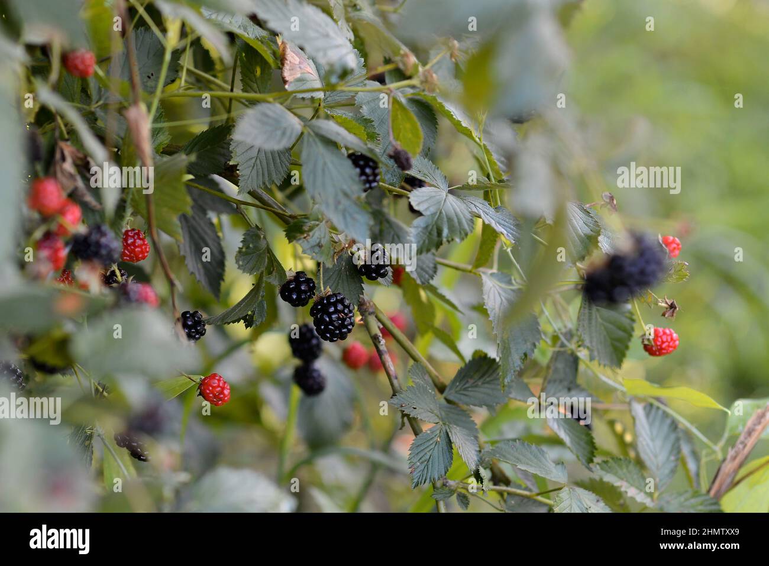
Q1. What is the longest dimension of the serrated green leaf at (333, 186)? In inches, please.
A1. About 2.9 inches

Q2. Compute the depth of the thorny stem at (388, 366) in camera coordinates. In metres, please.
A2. About 0.505 metres

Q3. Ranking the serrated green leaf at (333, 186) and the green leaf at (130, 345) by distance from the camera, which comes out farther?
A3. The serrated green leaf

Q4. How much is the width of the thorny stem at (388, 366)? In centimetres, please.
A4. About 0.6 centimetres

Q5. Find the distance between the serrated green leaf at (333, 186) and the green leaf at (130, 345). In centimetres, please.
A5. About 12.7 centimetres

